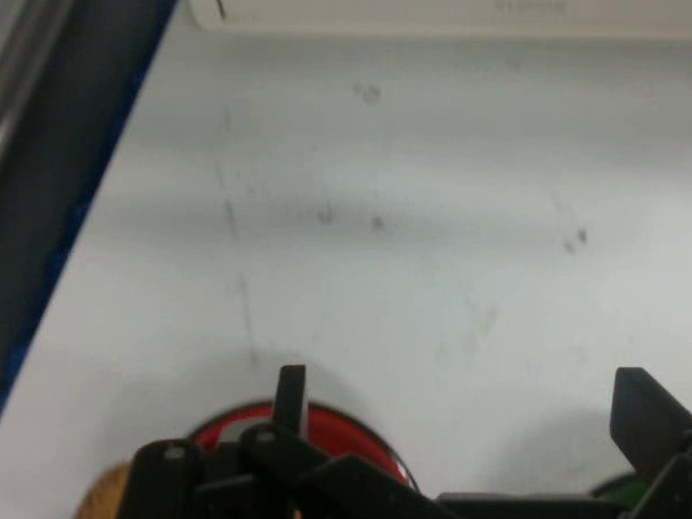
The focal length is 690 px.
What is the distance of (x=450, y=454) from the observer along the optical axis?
13.84 inches

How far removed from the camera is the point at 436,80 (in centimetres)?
44.9

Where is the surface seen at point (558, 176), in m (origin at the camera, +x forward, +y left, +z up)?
(0.413, -0.126, 0.050)

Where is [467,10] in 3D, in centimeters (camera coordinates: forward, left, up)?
(44.7, -7.8, 16.0)

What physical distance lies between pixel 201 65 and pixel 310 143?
0.336 ft

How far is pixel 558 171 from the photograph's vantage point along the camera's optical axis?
414 millimetres

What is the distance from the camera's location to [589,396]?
0.358 metres

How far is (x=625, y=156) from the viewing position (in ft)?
1.361

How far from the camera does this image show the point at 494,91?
1.449 feet

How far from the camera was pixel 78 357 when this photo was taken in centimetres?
39.0

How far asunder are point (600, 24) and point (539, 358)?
8.79 inches

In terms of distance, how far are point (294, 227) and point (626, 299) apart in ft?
0.626

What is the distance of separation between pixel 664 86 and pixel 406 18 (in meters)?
0.168

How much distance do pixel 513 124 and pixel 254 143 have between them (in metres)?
0.163

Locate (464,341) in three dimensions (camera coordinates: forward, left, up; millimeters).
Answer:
(375, -64, -45)

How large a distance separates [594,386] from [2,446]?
1.034ft

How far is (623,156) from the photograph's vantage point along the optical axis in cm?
41.5

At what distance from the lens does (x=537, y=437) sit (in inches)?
13.88
